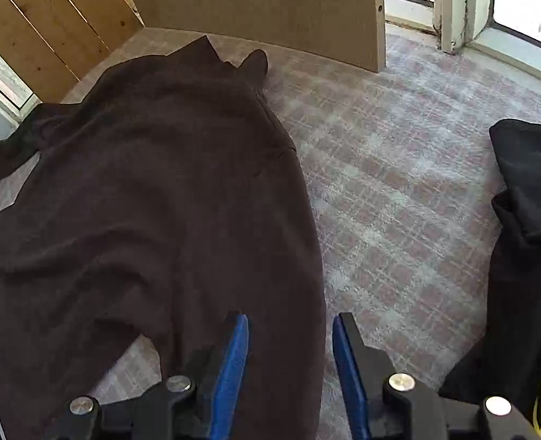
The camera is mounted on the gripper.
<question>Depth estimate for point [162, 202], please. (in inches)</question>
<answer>9.3 inches</answer>
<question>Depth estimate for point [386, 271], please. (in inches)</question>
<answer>6.8 inches</answer>
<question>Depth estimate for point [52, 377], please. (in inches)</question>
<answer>8.0 inches</answer>
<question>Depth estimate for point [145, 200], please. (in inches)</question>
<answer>9.6 inches</answer>
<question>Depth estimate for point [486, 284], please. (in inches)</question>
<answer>5.7 inches</answer>
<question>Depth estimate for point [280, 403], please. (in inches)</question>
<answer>6.1 inches</answer>
